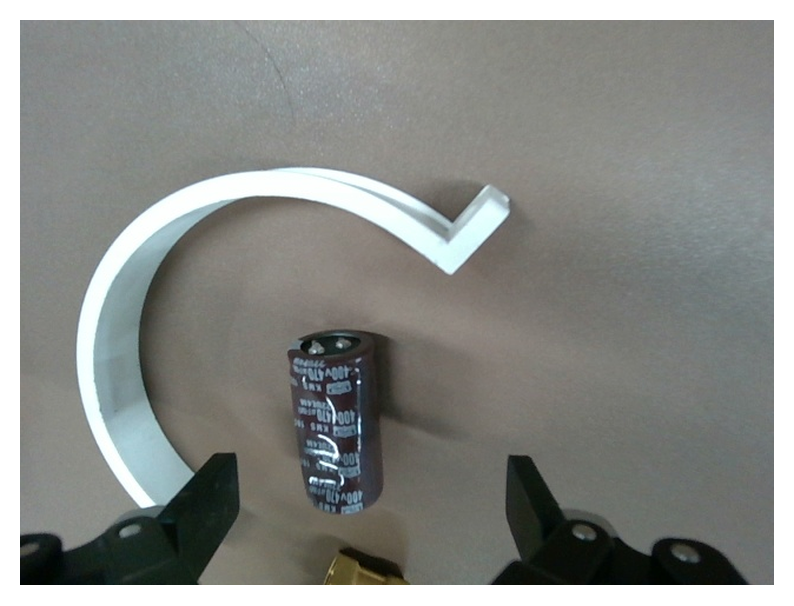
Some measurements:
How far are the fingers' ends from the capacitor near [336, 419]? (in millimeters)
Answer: 29
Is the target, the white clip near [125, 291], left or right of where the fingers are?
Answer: left
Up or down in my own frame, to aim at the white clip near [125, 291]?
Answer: up
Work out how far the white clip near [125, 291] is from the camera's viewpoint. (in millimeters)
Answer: 163
